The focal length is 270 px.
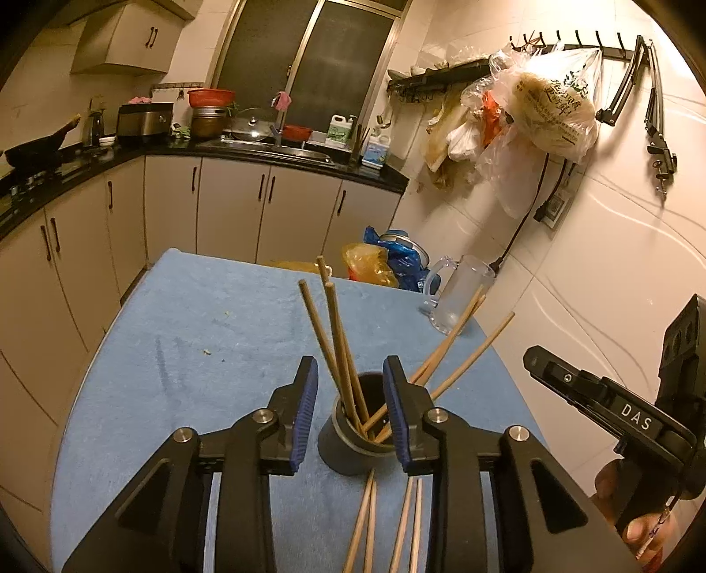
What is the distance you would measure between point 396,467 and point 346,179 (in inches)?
50.02

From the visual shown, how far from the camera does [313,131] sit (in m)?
1.610

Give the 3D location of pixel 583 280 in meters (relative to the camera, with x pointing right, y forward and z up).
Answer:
(0.503, 0.429, 0.029)

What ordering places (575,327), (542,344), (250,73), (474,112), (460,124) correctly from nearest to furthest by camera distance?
1. (575,327)
2. (542,344)
3. (474,112)
4. (460,124)
5. (250,73)

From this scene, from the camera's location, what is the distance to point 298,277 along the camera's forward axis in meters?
0.521

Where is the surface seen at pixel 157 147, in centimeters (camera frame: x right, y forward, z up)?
(-99.4, 97.6, 75.4)

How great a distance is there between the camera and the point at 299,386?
0.319 ft

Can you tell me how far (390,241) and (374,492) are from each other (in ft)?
2.739

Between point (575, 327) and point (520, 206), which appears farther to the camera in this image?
point (520, 206)

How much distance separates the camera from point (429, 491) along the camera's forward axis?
0.812 feet

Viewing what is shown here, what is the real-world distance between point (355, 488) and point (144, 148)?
5.116 ft

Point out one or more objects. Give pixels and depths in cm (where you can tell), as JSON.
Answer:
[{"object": "clear glass mug", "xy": [459, 295]}, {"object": "dark round utensil holder", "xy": [353, 445], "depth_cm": 20.5}, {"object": "blue cloth", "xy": [221, 335], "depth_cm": 34.6}]

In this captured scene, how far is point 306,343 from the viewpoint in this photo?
39.0 centimetres

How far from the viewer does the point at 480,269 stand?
0.457 meters

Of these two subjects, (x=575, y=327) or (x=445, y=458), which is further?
(x=575, y=327)

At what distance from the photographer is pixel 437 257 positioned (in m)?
1.010

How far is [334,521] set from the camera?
0.648 feet

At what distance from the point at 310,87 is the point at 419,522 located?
2065 mm
